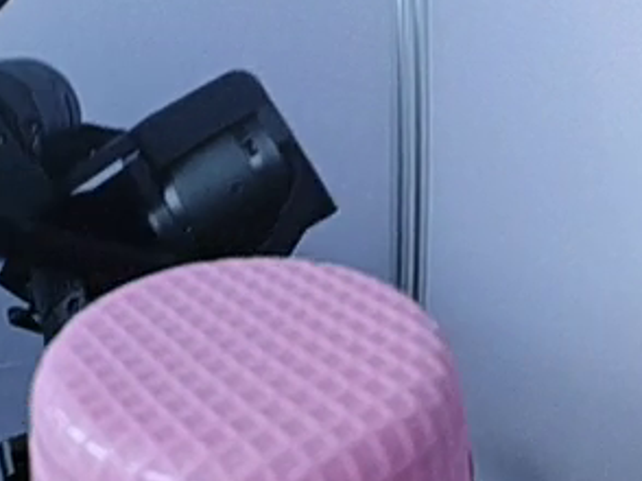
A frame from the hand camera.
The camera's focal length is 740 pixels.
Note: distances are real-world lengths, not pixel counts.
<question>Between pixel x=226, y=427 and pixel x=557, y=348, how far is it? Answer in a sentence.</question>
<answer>The distance from pixel x=557, y=348 to pixel x=226, y=427 is 720 millimeters.</answer>
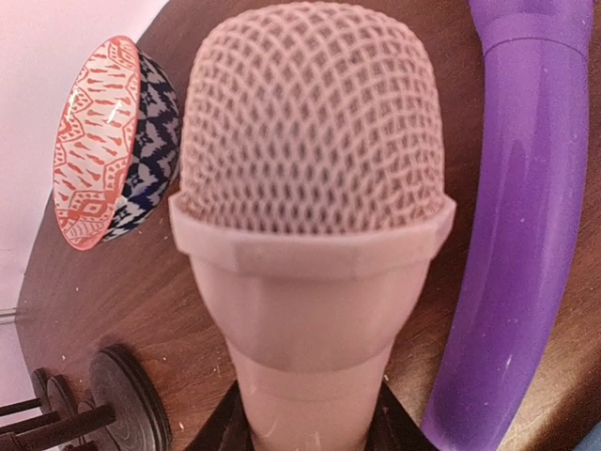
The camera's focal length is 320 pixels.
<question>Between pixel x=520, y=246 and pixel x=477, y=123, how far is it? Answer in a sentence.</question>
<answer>The distance from pixel x=477, y=123 to pixel x=520, y=246 is 56 millimeters.</answer>
